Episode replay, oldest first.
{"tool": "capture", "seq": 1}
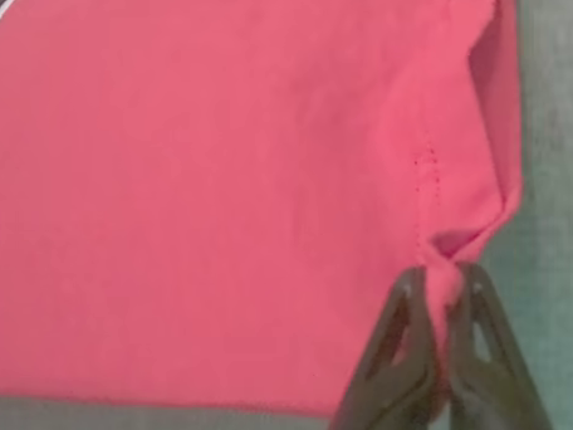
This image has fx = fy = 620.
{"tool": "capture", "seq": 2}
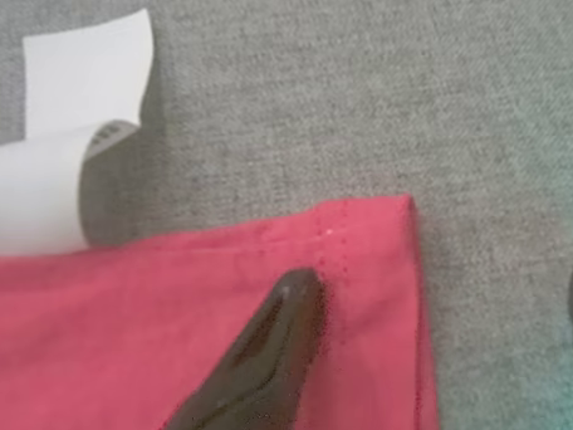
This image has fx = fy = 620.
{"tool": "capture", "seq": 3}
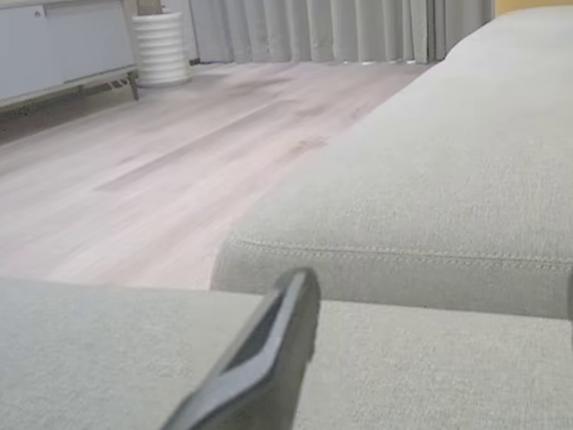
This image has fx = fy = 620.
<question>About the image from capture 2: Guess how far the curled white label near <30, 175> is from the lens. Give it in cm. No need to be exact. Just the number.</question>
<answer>11</answer>
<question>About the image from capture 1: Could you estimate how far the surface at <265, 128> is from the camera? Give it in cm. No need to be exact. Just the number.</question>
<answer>19</answer>
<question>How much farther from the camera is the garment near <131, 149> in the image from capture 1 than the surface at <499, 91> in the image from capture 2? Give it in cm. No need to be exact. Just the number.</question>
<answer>9</answer>
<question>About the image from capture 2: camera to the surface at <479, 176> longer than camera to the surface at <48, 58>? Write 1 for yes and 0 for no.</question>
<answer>0</answer>
